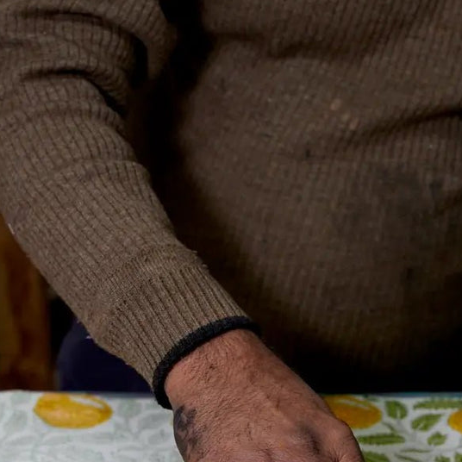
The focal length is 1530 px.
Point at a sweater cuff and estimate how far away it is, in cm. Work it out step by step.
Location: (159, 309)
Edge pixels: (89, 330), (223, 290)
Size in pixels = √((223 - 89)² + (330 - 290)²) = 140 px
Actual size ≈ 8.9 cm
Distance from the camera = focal length · actual size / size in pixels = 1530 · 8.9 / 140 = 97.3 cm
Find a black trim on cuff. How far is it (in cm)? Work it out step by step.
Location: (191, 346)
Edge pixels: (151, 384), (245, 315)
Size in pixels = √((245 - 151)² + (384 - 315)²) = 117 px
Actual size ≈ 7.3 cm
Distance from the camera = focal length · actual size / size in pixels = 1530 · 7.3 / 117 = 95.5 cm
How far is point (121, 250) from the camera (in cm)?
98.9
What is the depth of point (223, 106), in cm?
118.3
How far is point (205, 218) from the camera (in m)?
1.213
